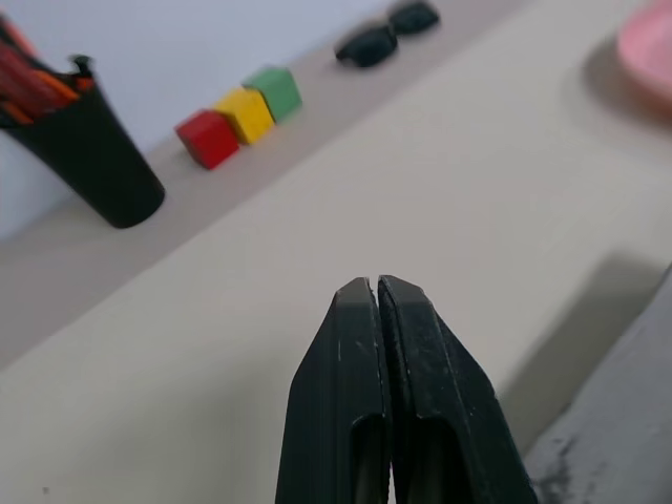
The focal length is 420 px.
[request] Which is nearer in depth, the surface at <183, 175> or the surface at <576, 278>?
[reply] The surface at <576, 278>.
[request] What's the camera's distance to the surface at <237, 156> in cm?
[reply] 39.7 centimeters.
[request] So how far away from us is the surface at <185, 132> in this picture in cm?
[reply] 37.9 centimeters.
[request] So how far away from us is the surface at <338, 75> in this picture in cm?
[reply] 45.3 centimeters.
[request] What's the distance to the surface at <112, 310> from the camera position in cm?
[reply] 30.1 centimeters.
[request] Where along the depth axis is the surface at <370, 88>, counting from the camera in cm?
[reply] 41.5 centimeters.
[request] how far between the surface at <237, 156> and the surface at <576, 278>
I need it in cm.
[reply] 30.5 centimeters.
